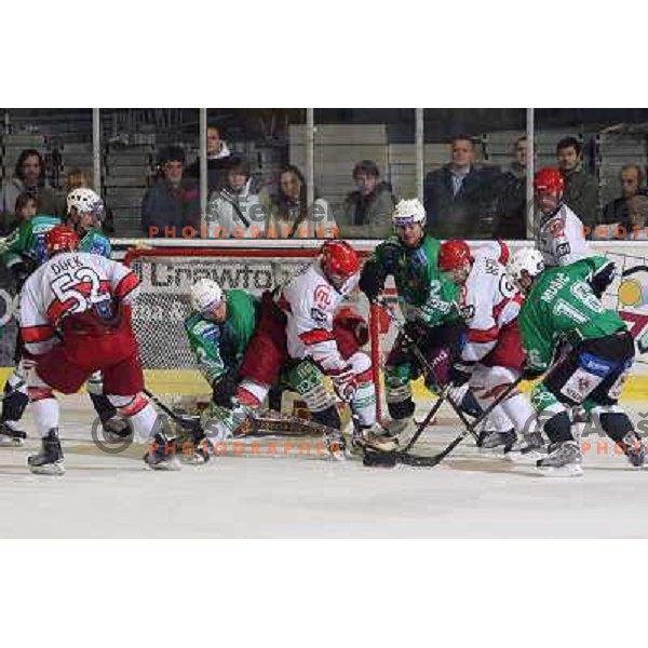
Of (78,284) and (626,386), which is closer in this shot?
(78,284)

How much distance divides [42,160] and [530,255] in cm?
514

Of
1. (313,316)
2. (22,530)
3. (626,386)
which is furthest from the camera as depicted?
(626,386)

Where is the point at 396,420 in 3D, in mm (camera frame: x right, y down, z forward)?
(281, 372, 15973)

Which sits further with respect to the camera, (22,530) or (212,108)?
(212,108)

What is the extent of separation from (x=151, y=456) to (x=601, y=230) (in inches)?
179

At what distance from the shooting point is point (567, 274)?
14288mm

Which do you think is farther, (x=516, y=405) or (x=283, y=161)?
(x=283, y=161)

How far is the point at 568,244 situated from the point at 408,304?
1.04m

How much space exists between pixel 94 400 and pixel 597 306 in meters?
2.98

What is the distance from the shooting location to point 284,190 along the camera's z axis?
63.0 ft

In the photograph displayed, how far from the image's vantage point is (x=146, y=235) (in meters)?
19.2

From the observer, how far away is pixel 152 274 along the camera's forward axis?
1836 centimetres

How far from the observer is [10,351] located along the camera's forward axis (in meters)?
19.1

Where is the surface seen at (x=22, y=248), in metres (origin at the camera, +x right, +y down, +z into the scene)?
(-1.18, -0.29, 16.18)

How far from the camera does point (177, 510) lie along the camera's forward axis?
523 inches

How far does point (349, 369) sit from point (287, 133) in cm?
402

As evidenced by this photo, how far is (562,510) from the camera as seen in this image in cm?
1322

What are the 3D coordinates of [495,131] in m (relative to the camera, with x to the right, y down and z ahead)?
(0.79, -0.89, 19.15)

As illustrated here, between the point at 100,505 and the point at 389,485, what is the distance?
1.26m

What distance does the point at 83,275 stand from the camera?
1420cm

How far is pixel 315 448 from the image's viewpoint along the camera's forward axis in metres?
16.1

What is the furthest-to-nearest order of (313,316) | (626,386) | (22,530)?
(626,386)
(313,316)
(22,530)
